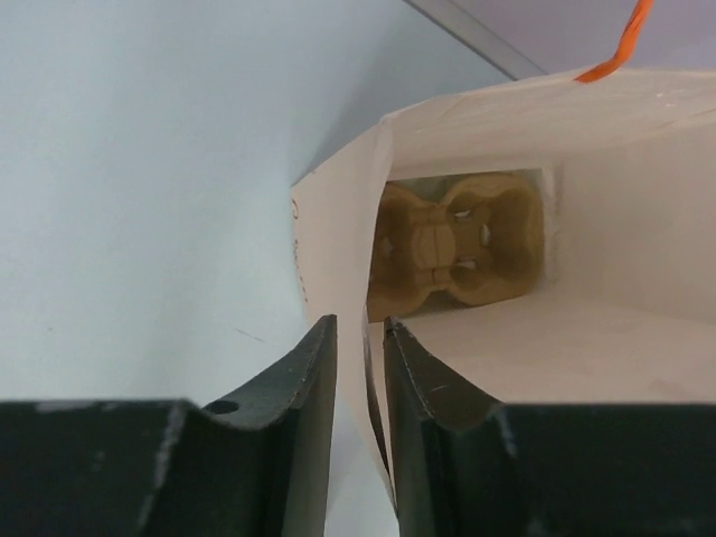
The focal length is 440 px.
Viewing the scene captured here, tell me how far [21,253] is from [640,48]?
499 millimetres

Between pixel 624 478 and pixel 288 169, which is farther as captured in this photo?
pixel 288 169

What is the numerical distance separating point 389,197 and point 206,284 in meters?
0.165

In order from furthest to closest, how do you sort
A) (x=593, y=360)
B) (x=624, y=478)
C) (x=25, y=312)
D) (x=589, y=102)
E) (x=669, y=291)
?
(x=25, y=312)
(x=669, y=291)
(x=593, y=360)
(x=589, y=102)
(x=624, y=478)

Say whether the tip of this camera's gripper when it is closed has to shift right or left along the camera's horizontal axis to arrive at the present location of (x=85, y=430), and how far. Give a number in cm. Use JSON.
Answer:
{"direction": "left", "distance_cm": 2.0}

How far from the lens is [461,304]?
1.154ft

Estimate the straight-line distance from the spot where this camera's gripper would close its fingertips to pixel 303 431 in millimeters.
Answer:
87

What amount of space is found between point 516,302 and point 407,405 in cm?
29.8

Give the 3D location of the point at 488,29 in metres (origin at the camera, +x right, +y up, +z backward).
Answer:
(0.113, 0.219, -0.392)

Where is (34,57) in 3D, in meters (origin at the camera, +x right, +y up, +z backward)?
(-0.234, 0.152, -0.308)

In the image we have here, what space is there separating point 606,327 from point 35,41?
0.434 m

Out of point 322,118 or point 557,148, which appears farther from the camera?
point 322,118

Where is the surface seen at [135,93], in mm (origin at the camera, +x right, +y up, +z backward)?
(-171, 134, -326)

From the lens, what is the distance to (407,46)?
37.4 cm

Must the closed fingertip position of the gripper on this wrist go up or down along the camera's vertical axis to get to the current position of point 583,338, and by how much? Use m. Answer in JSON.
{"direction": "down", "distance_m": 0.023}

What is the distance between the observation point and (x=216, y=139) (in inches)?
13.56

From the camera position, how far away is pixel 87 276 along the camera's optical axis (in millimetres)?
334

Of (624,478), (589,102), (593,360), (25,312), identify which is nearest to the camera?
(624,478)

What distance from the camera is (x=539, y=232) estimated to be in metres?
0.360

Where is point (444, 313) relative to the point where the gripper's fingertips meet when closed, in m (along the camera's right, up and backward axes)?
(0.065, -0.016, -0.192)

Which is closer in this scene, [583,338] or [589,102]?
[589,102]

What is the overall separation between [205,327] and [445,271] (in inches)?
7.92

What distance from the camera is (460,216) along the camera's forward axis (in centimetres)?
36.8

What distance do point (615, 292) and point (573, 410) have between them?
306 mm

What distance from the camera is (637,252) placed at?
0.916ft

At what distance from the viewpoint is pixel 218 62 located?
0.338 metres

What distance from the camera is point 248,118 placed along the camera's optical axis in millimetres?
349
